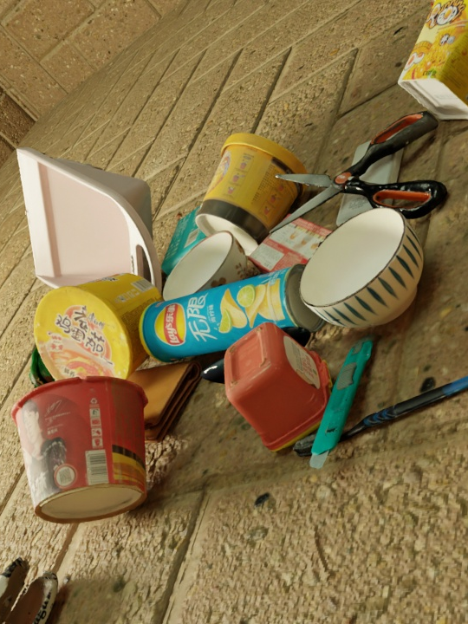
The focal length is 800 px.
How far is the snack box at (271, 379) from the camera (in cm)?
70.1
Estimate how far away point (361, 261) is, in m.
0.69
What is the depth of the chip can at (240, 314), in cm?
83.9
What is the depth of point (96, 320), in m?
0.89
